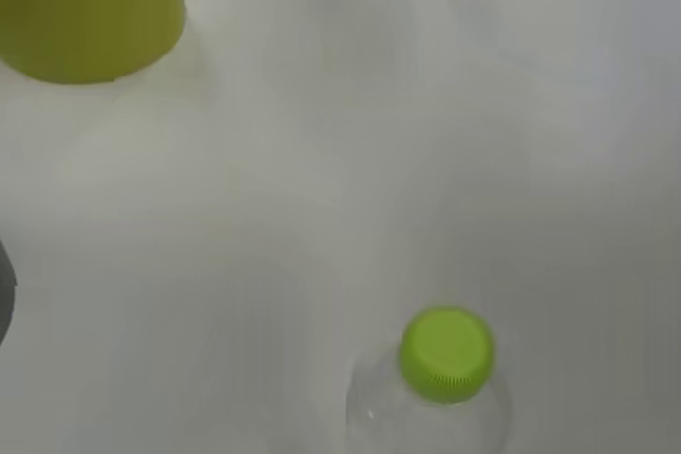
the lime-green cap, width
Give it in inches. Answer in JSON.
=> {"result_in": 1.2}
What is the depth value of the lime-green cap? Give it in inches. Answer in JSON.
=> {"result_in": 8.9}
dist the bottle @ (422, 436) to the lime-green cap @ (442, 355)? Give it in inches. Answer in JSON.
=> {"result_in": 1.4}
